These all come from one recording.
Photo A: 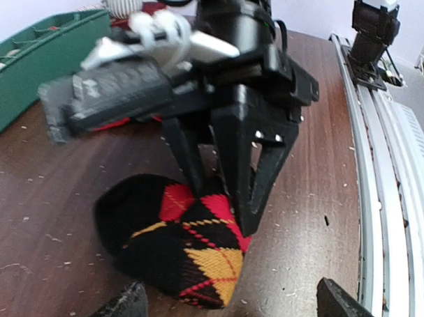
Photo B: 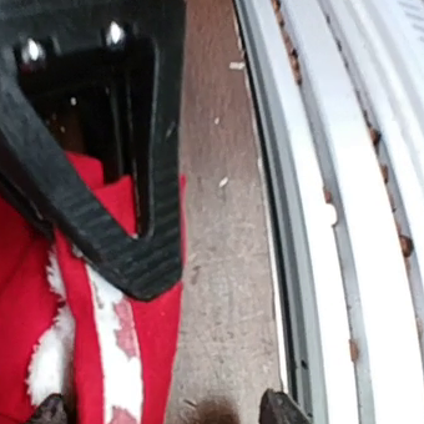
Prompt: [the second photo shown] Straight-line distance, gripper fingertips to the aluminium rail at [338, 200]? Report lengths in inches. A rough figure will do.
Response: My estimate: 4 in.

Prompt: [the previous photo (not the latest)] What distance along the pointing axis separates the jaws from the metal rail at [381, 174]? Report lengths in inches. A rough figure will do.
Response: Around 5 in forward.

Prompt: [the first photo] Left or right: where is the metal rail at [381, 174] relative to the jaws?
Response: Going by the photo, right.

